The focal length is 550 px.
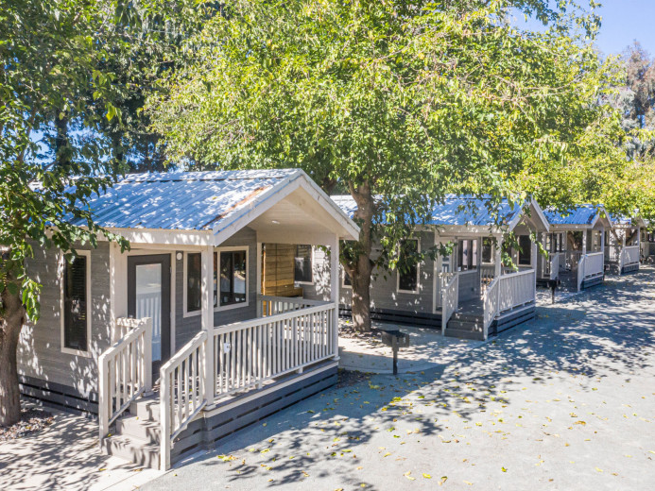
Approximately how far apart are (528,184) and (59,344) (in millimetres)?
14864

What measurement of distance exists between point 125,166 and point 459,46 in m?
7.22

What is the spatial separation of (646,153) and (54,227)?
48131 millimetres

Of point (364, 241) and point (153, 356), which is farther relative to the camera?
point (364, 241)

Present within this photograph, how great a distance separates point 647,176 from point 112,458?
35340 mm

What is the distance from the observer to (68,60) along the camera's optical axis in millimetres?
8737

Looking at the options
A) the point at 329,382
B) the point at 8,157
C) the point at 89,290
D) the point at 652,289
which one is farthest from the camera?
the point at 652,289

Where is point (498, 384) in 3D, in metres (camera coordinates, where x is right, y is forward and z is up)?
(3.17, 10.26, -2.58)

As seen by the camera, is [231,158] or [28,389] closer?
[28,389]

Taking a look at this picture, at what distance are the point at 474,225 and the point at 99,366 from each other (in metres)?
10.4

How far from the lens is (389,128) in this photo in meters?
10.7

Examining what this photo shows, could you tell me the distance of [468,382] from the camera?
33.9ft

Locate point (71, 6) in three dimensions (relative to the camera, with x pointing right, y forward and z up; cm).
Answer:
(-389, 831, 364)

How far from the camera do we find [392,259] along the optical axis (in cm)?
1363

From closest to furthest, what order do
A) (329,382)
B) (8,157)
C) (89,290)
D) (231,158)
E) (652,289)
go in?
(8,157) < (89,290) < (329,382) < (231,158) < (652,289)

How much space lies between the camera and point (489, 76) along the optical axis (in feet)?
39.0

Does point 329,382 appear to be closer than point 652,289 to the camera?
Yes

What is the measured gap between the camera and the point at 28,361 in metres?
8.89

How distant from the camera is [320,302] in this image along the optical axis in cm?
1026

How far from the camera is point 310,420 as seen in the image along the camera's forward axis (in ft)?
27.0

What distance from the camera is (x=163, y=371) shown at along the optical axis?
657 centimetres

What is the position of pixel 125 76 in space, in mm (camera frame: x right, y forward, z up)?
(-9395, 25459, 7877)

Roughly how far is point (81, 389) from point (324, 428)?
369cm
